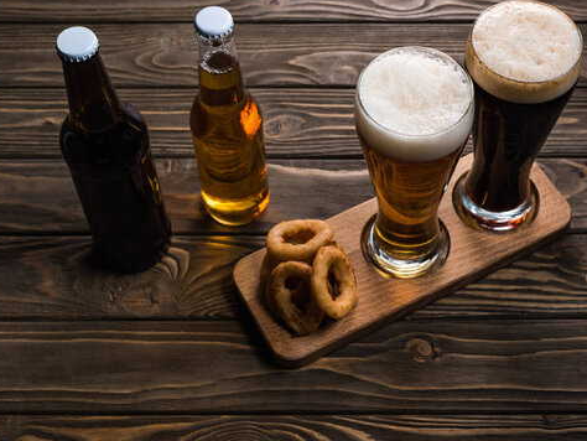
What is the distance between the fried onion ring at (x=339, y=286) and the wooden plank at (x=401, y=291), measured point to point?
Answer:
In the real scene, the fried onion ring at (x=339, y=286) and the wooden plank at (x=401, y=291) are separated by 4.9 cm, point to point.
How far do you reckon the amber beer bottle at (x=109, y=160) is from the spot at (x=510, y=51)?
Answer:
In the real scene, the amber beer bottle at (x=109, y=160) and the spot at (x=510, y=51) are separated by 28.7 cm, point to point.
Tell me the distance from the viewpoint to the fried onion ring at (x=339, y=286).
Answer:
The camera sees the fried onion ring at (x=339, y=286) at a depth of 95.7 cm.
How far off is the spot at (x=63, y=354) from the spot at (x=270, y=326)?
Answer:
Between the spot at (x=270, y=326) and the spot at (x=63, y=354), the distance is 15.4 cm.
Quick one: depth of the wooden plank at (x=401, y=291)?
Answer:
The estimated depth of the wooden plank at (x=401, y=291) from the camera is 97.2 cm.
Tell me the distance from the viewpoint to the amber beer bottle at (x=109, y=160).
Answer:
From the lens, the amber beer bottle at (x=109, y=160) is about 89.2 cm away.
